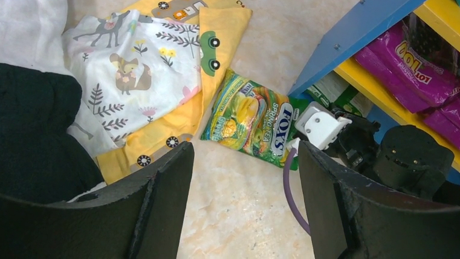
### To centre the purple candy bag located at [366, 59] in the shot, which way should the camera pan, right or left?
right

### Sorting detections by x descending, would the purple candy bag located at [366, 59] come before or after an object sitting exactly at the image centre?
before

